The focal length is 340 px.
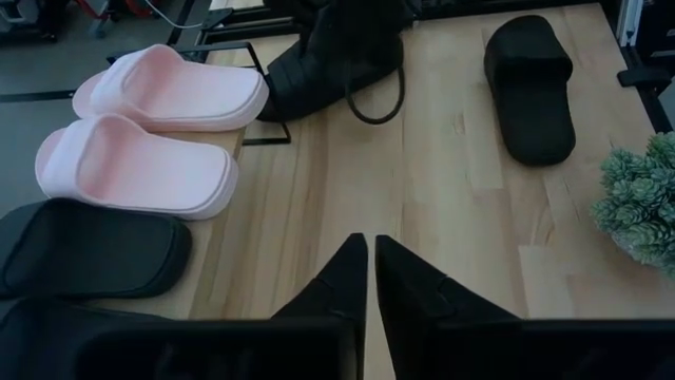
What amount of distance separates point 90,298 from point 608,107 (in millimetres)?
689

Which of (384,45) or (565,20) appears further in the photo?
(565,20)

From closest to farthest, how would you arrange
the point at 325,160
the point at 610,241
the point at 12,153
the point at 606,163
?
the point at 606,163 < the point at 610,241 < the point at 325,160 < the point at 12,153

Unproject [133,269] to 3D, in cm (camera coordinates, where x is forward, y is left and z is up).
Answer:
(29.1, 17.7, -6.6)

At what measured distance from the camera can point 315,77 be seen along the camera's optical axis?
0.538 m

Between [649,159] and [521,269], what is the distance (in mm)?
169

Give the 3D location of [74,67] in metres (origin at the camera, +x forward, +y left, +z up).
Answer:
(2.139, 1.685, 0.798)

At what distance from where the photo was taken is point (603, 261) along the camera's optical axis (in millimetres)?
401

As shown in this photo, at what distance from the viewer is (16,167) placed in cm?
178.8

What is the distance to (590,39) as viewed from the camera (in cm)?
57.6

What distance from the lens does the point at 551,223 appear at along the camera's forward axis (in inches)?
17.06

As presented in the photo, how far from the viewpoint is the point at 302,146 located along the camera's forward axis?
556 mm

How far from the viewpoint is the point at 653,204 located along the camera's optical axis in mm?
309

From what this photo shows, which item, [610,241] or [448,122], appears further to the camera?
[448,122]

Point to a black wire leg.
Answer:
(270, 141)

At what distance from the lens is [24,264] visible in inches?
11.36

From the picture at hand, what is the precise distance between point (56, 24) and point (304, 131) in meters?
2.778

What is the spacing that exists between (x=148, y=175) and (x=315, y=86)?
0.295 m
